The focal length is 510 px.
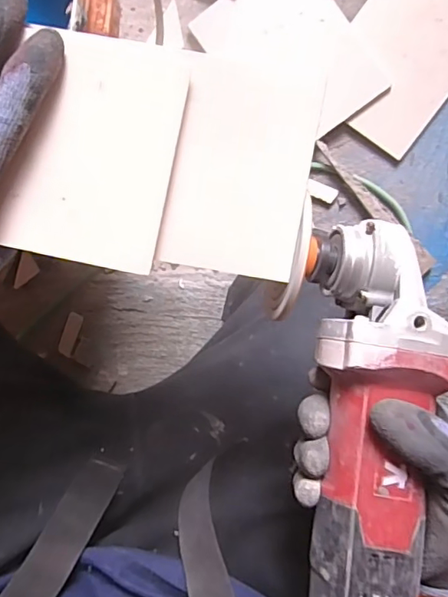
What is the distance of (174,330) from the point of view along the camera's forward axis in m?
0.64

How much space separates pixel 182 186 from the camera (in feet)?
0.85

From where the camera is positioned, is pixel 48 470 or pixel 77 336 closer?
pixel 48 470

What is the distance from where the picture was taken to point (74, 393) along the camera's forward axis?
17.10 inches

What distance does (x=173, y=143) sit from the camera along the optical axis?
247 millimetres

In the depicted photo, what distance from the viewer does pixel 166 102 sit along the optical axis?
0.799 feet

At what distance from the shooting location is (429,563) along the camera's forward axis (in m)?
0.29

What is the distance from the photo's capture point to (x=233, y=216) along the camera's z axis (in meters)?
0.27

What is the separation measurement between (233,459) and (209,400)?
0.05m

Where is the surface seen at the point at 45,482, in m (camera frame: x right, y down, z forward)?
(-0.137, 0.139, 0.398)

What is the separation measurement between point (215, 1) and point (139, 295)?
35.7 centimetres

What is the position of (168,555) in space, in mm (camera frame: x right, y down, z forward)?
(-41, 182, 385)

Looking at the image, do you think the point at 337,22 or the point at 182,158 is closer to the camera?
the point at 182,158

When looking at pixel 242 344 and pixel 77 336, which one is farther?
pixel 77 336

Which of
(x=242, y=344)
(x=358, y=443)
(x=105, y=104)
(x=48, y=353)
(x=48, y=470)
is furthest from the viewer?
(x=48, y=353)

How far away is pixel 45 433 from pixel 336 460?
23.8cm

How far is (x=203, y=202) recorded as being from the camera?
264 millimetres

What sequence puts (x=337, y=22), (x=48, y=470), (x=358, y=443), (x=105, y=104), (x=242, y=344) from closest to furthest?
(x=105, y=104) < (x=358, y=443) < (x=48, y=470) < (x=242, y=344) < (x=337, y=22)

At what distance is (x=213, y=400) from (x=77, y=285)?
0.882ft

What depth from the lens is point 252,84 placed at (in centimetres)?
25.1

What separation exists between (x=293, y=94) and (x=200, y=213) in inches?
2.99

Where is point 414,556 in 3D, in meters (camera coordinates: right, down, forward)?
(0.094, 0.128, 0.277)

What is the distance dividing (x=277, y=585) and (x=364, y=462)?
15.1cm
